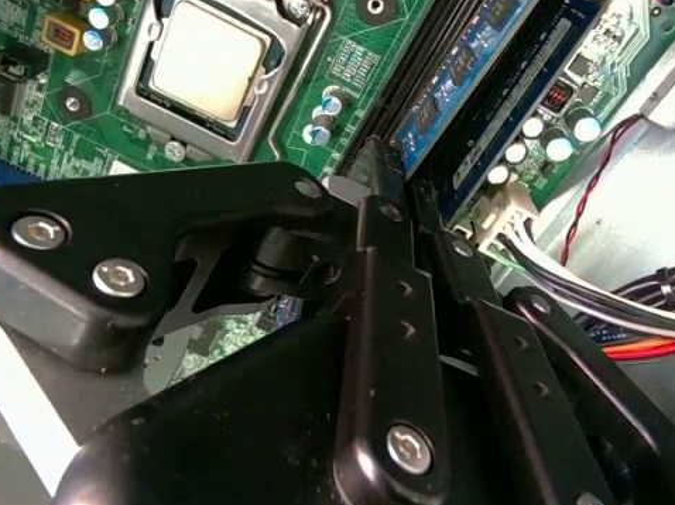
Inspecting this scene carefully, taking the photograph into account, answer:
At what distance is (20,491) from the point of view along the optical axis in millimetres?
209

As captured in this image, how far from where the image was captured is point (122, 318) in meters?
0.072

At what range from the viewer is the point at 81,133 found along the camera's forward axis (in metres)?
0.191

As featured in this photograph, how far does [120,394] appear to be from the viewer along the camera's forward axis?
0.075m

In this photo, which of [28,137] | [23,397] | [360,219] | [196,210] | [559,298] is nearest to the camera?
[23,397]

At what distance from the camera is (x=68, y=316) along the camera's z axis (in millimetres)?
71

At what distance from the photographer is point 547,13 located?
5.64 inches

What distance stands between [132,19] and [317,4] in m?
0.057

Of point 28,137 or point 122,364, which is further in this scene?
point 28,137

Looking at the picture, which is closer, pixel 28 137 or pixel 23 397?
pixel 23 397

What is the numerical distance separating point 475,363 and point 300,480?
1.73 inches

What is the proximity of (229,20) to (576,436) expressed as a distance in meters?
0.140

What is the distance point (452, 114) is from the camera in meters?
0.151

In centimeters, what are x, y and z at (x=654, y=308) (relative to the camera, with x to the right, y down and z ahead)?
(8.3, 1.5, 14.6)

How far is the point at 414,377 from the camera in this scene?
0.079m

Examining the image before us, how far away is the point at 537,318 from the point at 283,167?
0.063 m

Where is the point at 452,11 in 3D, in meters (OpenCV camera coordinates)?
(0.033, -0.068, 0.154)

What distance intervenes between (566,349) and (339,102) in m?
0.099

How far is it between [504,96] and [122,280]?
0.120m

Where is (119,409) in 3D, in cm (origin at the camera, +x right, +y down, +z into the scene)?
(-2.8, 2.0, 7.3)

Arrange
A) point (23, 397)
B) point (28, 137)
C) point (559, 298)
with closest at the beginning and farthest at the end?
point (23, 397), point (559, 298), point (28, 137)

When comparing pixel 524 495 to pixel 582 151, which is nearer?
pixel 524 495

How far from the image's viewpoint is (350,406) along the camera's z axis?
7.2 centimetres
